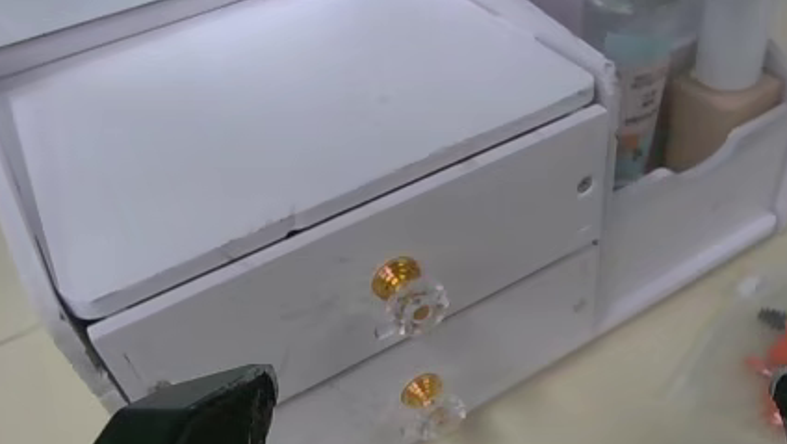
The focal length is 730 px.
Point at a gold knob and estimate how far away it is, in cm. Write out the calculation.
Location: (398, 270)
Opposite edges: (374, 289), (415, 261)
Apparent size = sqrt((415 - 374)**2 + (289 - 261)**2) = 50 px
Real size ~ 1.4 cm
Distance from the camera = focal length * real size / apparent size = 730 * 1.4 / 50 = 20.4 cm
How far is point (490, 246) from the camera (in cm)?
22.6
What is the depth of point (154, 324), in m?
0.178
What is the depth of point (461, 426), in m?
0.284
